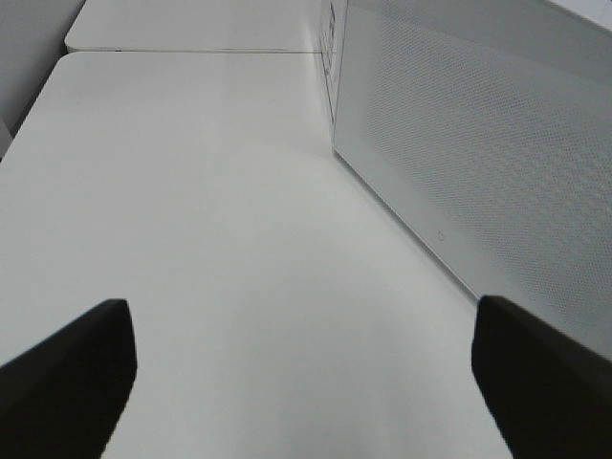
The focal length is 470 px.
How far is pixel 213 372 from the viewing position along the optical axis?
363 mm

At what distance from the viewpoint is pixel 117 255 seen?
1.439 feet

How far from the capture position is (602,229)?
27.9cm

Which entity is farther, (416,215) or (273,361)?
(416,215)

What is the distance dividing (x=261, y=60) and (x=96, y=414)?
0.63 meters

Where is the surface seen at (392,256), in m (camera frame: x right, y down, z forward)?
(0.083, 0.045, 0.443)

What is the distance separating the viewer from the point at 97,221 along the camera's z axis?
468mm

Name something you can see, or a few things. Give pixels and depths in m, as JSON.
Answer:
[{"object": "microwave door", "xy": [478, 143], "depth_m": 0.343}]

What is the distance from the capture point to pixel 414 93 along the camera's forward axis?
38.6 cm

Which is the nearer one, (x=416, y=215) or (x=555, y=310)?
(x=555, y=310)

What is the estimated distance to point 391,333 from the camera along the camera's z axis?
38.9 cm

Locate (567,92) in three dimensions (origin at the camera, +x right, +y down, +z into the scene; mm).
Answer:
(150, -66, 271)

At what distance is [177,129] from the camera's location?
1.865 ft

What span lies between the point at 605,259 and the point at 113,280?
0.38m

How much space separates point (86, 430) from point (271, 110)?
529 millimetres

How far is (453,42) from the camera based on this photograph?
33.2cm

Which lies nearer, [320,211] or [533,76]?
[533,76]

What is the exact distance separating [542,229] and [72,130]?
0.51 m
